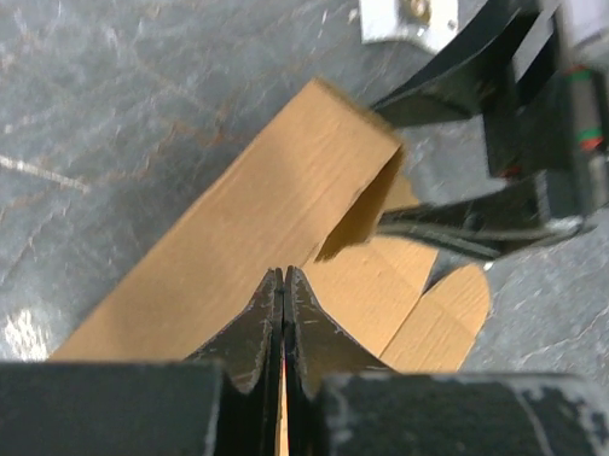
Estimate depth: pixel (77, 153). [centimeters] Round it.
25 cm
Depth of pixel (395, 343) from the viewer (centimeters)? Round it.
31 cm
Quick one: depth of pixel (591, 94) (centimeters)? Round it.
17 cm
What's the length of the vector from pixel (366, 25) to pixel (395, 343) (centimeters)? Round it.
22 cm
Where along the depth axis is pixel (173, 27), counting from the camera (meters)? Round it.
0.28 m
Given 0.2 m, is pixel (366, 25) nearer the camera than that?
no
